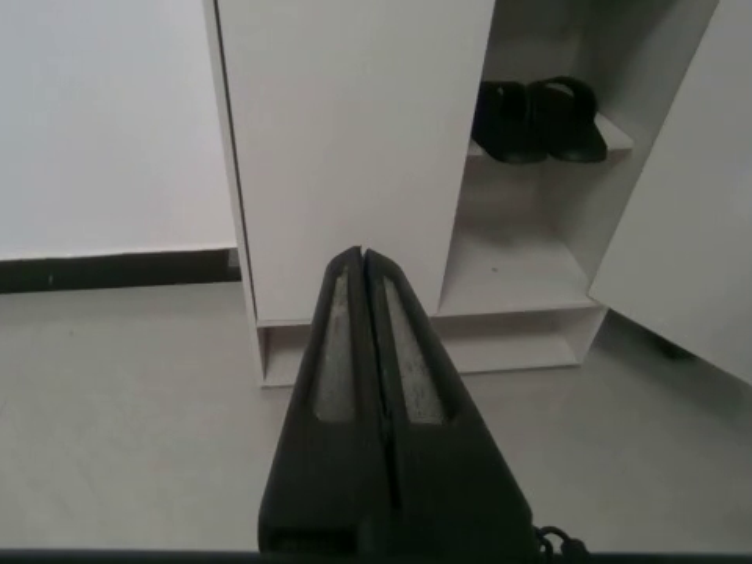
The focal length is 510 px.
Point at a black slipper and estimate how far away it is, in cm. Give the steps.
Location: (564, 102)
Edges: (535, 128), (595, 115)
Size in the image = √((595 - 535)² + (128 - 115)²) = 61 px
Real size ≈ 9.2 cm
Distance = focal length × real size / size in the image = 510 × 9.2 / 61 = 76.9 cm
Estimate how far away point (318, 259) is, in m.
0.714
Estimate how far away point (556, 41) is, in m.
0.854
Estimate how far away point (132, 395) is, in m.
0.899
